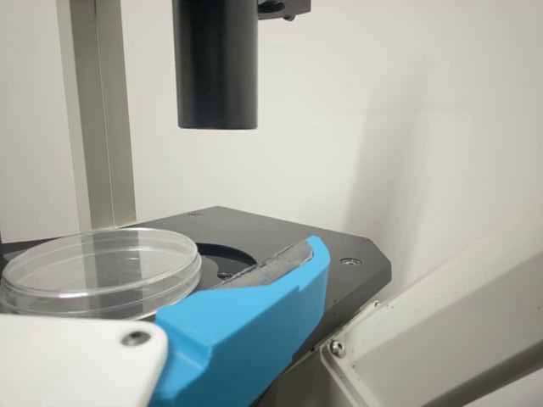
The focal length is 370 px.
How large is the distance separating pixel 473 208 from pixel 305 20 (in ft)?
0.843

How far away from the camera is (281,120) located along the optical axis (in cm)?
43.8

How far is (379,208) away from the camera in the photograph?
15.77 inches

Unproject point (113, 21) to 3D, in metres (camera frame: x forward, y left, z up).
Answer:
(0.273, 0.113, 0.134)

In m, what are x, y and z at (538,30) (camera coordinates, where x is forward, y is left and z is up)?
(0.304, -0.221, 0.143)

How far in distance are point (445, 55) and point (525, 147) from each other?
10.8cm

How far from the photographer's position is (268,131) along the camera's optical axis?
44.9 centimetres

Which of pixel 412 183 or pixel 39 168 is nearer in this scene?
pixel 412 183

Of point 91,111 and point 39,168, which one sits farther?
point 39,168

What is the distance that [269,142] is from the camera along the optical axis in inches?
17.79

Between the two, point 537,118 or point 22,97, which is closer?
point 537,118

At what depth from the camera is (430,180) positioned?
0.368 meters

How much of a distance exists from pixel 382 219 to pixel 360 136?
92 mm

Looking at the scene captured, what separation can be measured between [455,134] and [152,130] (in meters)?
0.418

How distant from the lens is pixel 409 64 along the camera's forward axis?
0.359m

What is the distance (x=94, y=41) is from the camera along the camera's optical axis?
0.266 meters

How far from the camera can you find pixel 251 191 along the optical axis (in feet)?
1.593
